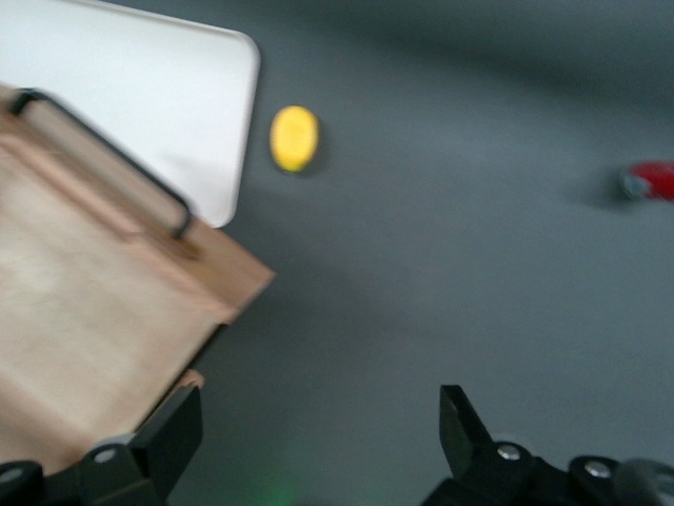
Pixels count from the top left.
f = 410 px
- remaining end effector advance to the handle at pixel <28, 95>: 186mm.
- the handle at pixel <28, 95> left or right of hand: Left.
- the handle at pixel <28, 95> offset above or below gripper aim (wrist camera): Up 157mm.
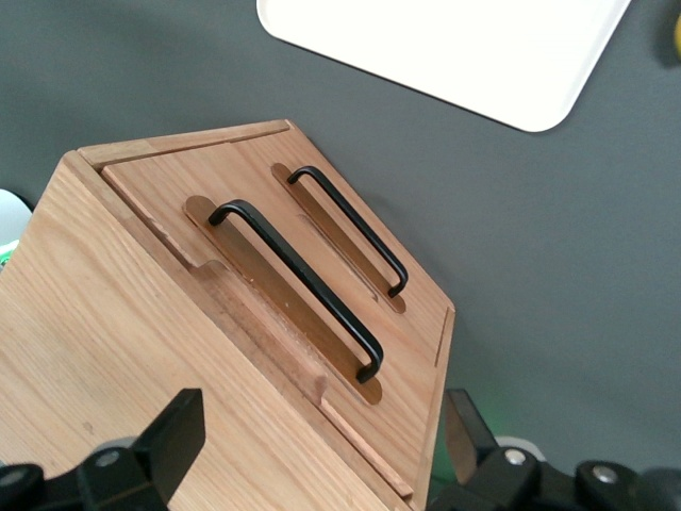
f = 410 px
- remaining end effector advance to the handle at pixel <237, 207>: 144mm.
- the handle at pixel <237, 207> left or right of hand: Left.
- the handle at pixel <237, 207> offset above or below gripper aim (wrist camera): Up 70mm.
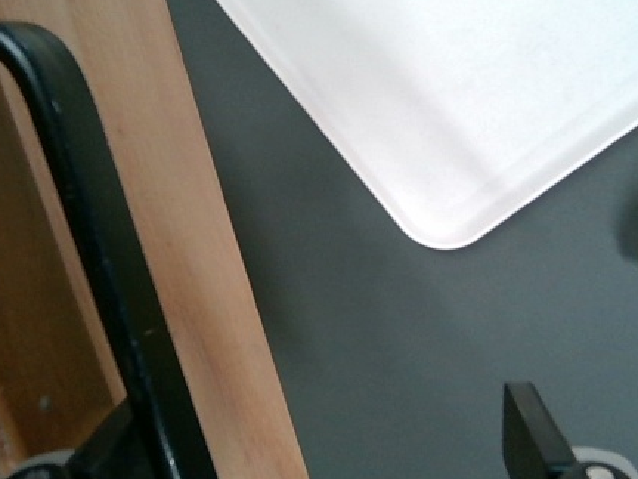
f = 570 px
- the handle at pixel <42, 64> left or right of hand: Left.
- the handle at pixel <42, 64> offset above or below gripper aim (wrist camera): Up 84mm.
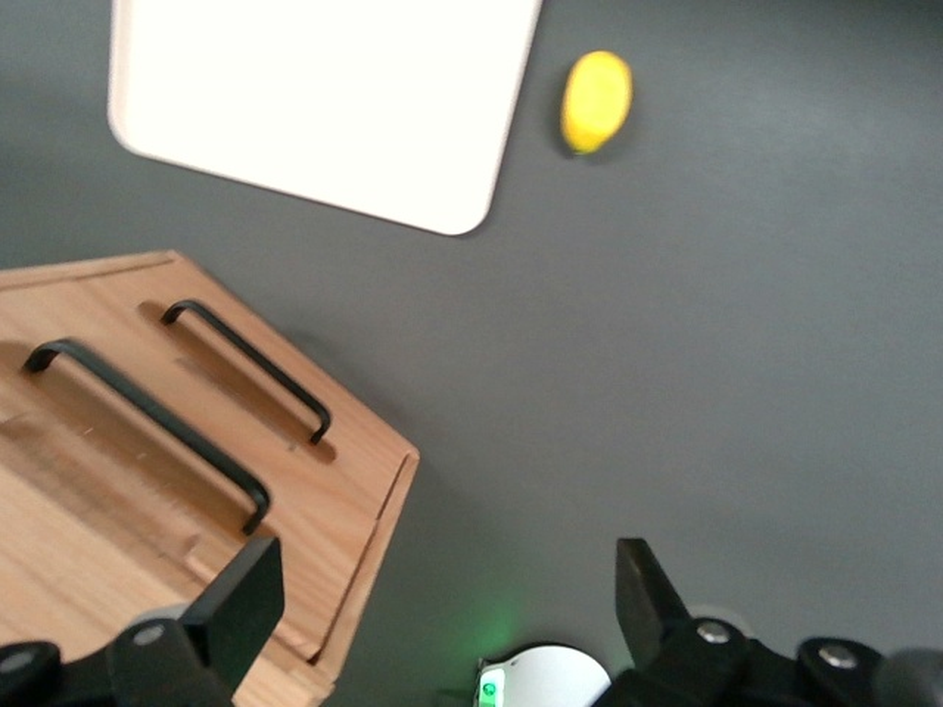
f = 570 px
- the handle at pixel <40, 357> left or right of hand: Left.
- the handle at pixel <40, 357> offset above or below gripper aim (wrist camera): Up 28mm.
